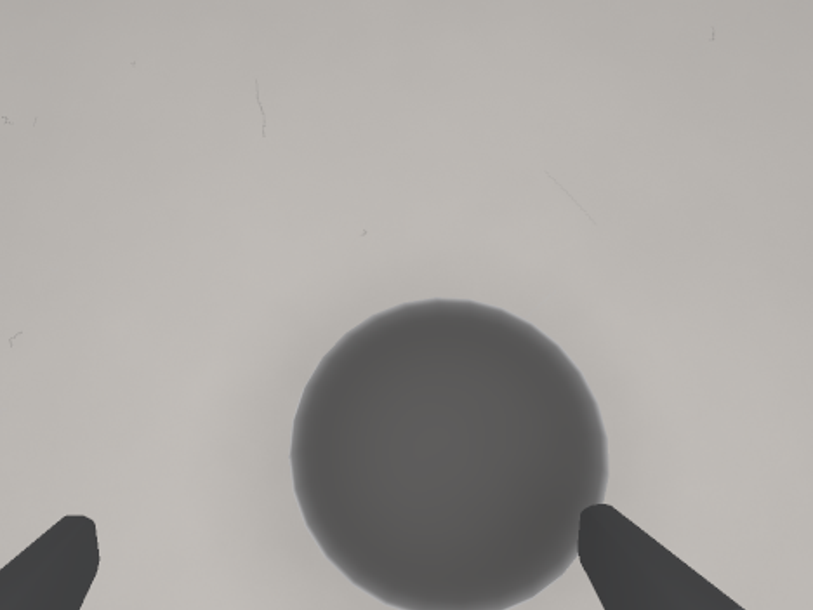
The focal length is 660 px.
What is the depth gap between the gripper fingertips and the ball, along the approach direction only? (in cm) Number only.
0.6
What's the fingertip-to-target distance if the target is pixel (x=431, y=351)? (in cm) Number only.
3.6
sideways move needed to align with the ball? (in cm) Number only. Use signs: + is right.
+1.8
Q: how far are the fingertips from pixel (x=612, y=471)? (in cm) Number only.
9.5
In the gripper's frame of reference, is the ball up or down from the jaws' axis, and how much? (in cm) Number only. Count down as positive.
-1.1
